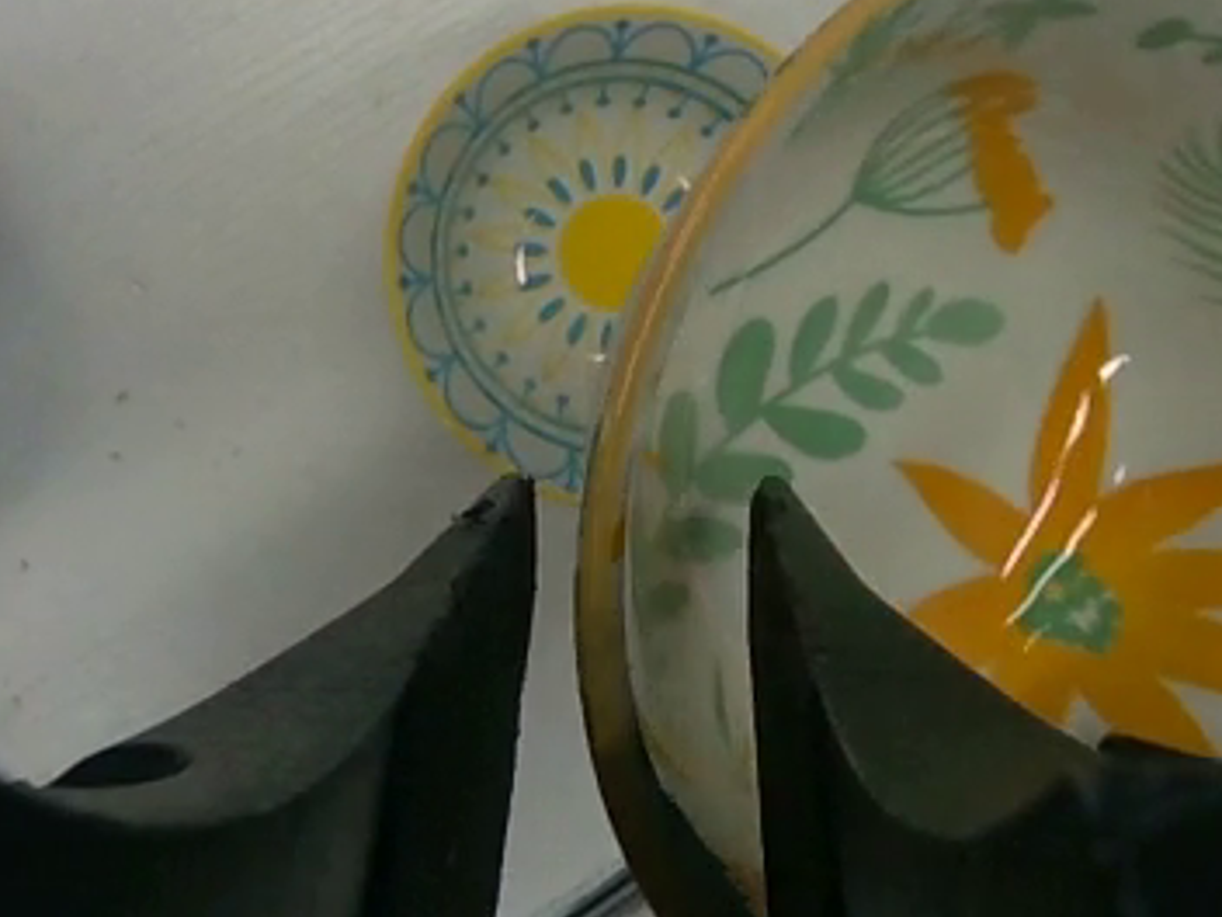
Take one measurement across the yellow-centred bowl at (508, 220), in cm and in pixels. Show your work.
True size ≈ 11.2 cm
Opposite edges: (446, 423), (640, 4)
Apparent size = √((640 − 446)² + (423 − 4)²) = 462 px
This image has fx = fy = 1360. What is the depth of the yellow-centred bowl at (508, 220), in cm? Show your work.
Depth = focal length × true size ÷ apparent size = 1360 × 11.2 ÷ 462 = 33.0 cm
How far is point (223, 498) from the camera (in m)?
0.358
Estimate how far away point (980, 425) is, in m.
0.178
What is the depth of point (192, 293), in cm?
35.1
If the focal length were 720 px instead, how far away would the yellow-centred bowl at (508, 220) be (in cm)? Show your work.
Depth = focal length × true size ÷ apparent size = 720 × 11.2 ÷ 462 = 17.5 cm
